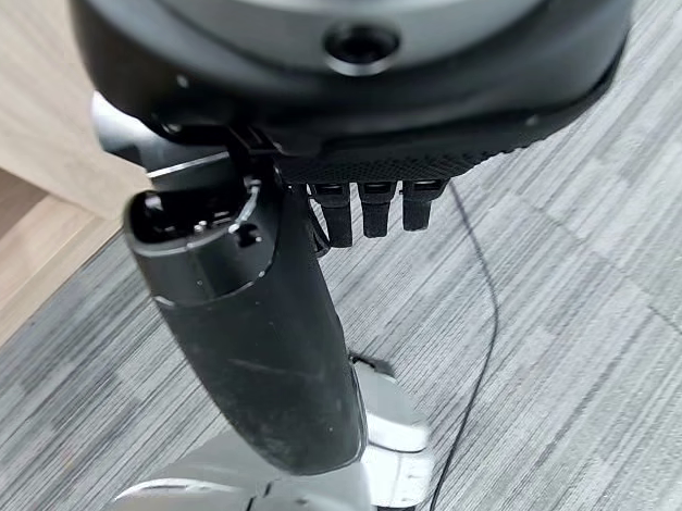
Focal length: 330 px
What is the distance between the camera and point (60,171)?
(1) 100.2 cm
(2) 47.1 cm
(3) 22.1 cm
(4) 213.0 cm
2
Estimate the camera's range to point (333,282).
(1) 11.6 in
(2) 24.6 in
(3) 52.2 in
2
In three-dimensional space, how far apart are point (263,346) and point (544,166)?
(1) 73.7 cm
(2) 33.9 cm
1
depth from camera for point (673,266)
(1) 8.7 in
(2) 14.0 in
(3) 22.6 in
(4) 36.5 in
3
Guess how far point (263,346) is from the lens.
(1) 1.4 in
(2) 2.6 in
2
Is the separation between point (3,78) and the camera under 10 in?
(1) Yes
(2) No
2
